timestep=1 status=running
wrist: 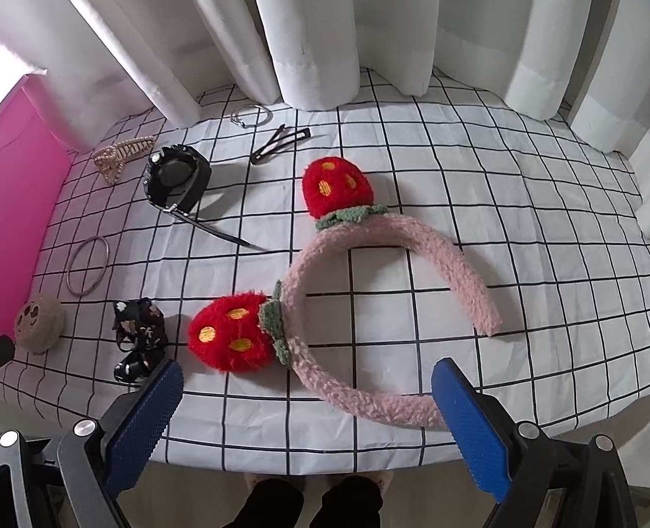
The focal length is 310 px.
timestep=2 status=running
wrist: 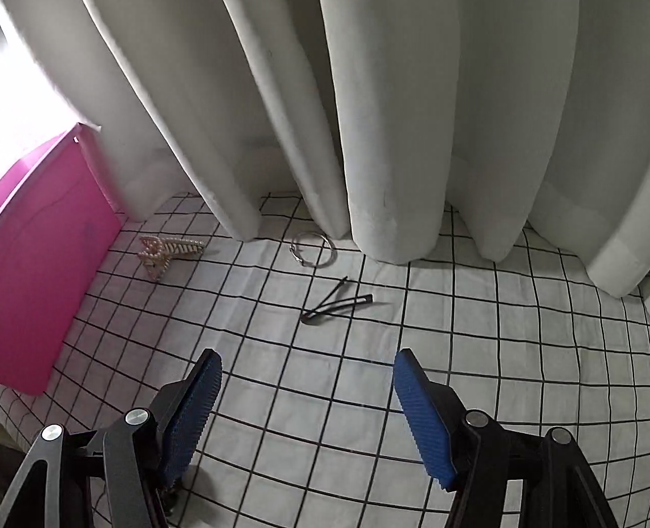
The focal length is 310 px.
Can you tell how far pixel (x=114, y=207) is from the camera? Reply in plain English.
Around 40.2 centimetres.
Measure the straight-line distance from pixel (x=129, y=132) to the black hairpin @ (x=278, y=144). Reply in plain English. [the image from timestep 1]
About 25.8 centimetres apart.
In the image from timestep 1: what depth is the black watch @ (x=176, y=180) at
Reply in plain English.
Its depth is about 28.7 centimetres.
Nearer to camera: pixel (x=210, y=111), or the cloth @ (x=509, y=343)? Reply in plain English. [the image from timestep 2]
Should be the cloth @ (x=509, y=343).
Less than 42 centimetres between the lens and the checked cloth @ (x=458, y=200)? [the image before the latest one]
yes
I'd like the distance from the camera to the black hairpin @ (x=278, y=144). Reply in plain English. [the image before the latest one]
It's about 31.1 centimetres away.
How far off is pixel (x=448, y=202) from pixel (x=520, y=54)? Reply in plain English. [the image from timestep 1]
Approximately 22.0 centimetres.
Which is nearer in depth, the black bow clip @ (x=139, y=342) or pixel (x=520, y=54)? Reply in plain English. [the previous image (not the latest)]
The black bow clip @ (x=139, y=342) sits closer.
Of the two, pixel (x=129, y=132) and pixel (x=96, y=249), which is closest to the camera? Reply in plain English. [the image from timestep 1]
Pixel (x=96, y=249), by the look of it.
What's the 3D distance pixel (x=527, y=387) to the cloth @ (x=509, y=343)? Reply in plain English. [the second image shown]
~4.5 centimetres
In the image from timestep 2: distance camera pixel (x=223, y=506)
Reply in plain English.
Close to 18.6 centimetres.
